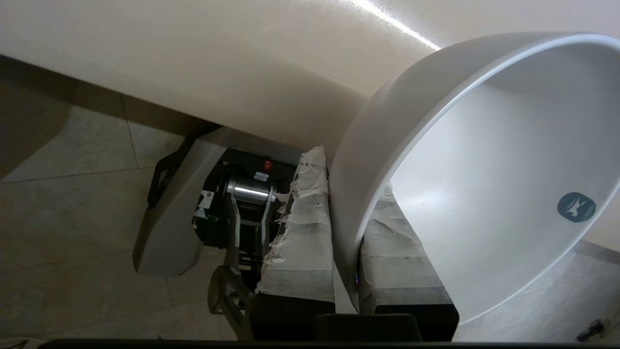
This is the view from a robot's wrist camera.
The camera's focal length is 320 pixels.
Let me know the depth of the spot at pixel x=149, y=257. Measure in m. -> Approximately 0.951 meters.
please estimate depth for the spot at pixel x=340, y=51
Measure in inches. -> Approximately 8.5 inches.
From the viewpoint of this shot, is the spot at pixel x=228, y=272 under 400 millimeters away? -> No.
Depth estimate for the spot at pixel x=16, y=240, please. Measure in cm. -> Approximately 106.0 centimeters.
